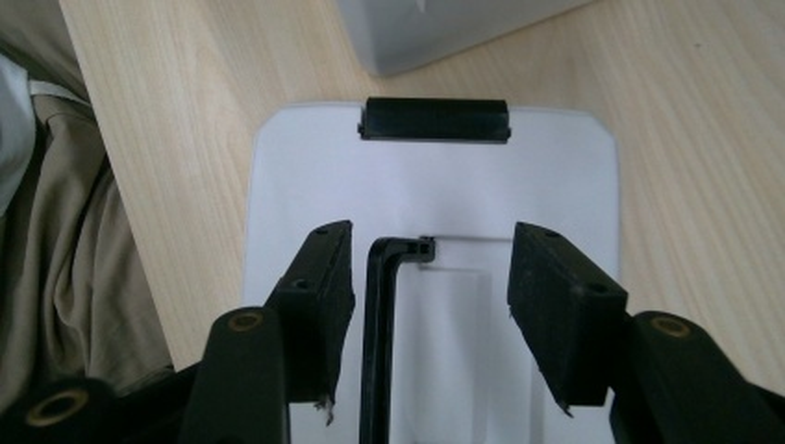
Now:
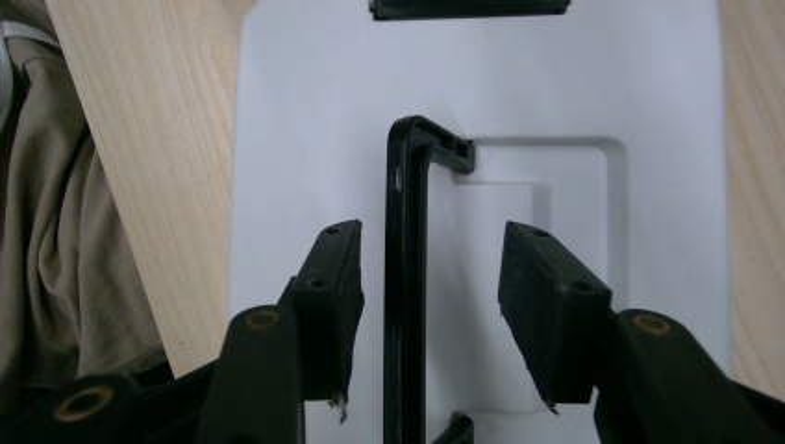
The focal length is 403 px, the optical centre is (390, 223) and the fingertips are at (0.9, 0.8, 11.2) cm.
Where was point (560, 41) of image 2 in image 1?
[502, 163]
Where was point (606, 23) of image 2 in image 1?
[537, 152]
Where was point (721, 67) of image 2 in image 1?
[616, 192]
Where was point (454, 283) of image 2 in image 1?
[414, 346]
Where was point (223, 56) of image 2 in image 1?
[236, 146]
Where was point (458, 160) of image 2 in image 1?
[421, 256]
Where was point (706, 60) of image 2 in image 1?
[606, 186]
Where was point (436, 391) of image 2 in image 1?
[395, 430]
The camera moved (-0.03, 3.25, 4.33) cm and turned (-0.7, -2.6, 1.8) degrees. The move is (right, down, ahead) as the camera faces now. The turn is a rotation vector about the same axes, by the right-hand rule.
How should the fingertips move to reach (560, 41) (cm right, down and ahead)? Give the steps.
Match in image 1: (502, 163)
Lens distortion: small
Without the rotation = (502, 163) rotated by (0.7, 2.6, -1.8) degrees = (520, 153)
Disparity in y = 153 − 41 = 112 px
Pixels from centre = 153 − 223 = -70 px
Depth = (focal length × move down − pixels from centre × move ahead) / disparity = (403 × 3.25 − (-70) × 4.33) / 112 = (1309.75 − (-303.1)) / 112 = 1612.85 / 112 = 14.4 cm
Right of the camera = (x − centre x) × depth / focal length = (560 − 390) × 14.4 / 403 = 6.1 cm
Down from the camera = (y − centre y) × depth / focal length = (41 − 223) × 14.4 / 403 = -6.5 cm
From the fingertips = (right, down, depth) − fingertips = (6.1, -6.5, 14.4) − (0.9, 0.8, 11.2) = (5.2, -7.3, 3.2) cm
Between the fingers? no
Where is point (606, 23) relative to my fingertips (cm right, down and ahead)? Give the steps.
Match in image 1: (537, 152)
Lens distortion: small
Without the rotation = (537, 152) rotated by (0.7, 2.6, -1.8) degrees = (556, 141)
Disparity in y = 141 − 23 = 118 px
Pixels from centre = 141 − 223 = -82 px
Depth = (focal length × move down − pixels from centre × move ahead) / disparity = (403 × 3.25 − (-82) × 4.33) / 118 = (1309.75 − (-355.06)) / 118 = 1664.81 / 118 = 14.1 cm
Right of the camera = (x − centre x) × depth / focal length = (606 − 390) × 14.1 / 403 = 7.6 cm
Down from the camera = (y − centre y) × depth / focal length = (23 − 223) × 14.1 / 403 = -7.0 cm
From the fingertips = (right, down, depth) − fingertips = (7.6, -7.0, 14.1) − (0.9, 0.8, 11.2) = (6.7, -7.8, 2.9) cm
Between the fingers? no
